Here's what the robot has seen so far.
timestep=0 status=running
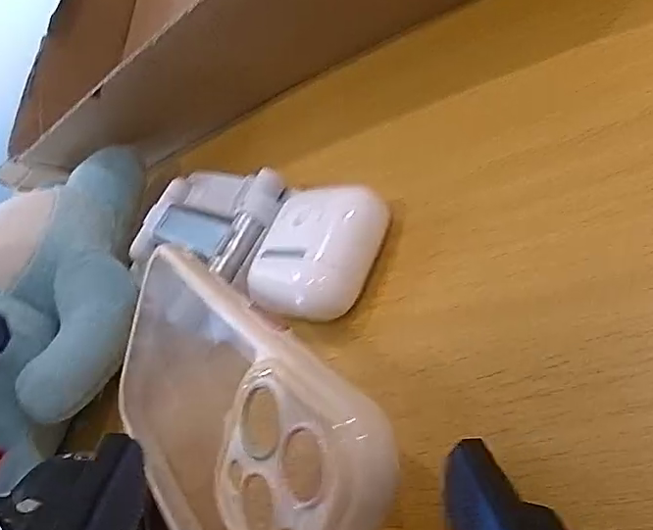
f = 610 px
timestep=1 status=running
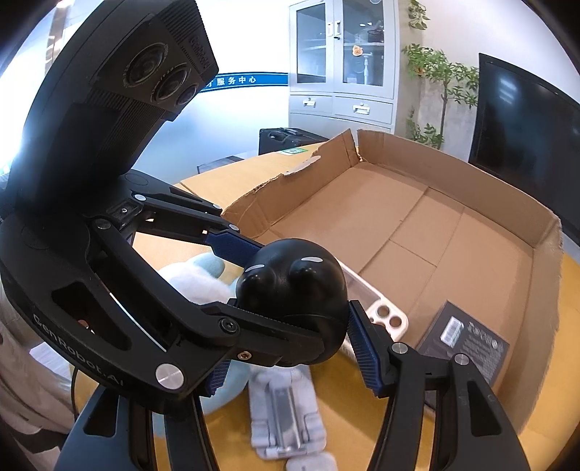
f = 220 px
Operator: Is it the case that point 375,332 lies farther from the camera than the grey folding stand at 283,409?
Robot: No
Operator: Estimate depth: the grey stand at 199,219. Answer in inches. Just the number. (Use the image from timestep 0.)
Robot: 8.9
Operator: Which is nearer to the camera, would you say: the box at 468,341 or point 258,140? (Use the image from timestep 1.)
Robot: box at 468,341
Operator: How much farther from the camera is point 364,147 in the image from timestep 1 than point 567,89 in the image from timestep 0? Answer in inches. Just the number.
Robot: 10.5
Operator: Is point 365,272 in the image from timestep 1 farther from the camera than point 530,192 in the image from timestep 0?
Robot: Yes
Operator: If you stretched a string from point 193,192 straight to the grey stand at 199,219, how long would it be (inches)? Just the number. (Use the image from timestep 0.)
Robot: 1.0
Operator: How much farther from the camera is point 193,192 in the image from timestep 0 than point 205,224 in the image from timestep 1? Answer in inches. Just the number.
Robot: 4.7
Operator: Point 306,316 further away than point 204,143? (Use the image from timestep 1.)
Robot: No
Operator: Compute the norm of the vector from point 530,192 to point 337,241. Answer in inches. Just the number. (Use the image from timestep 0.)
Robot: 2.2
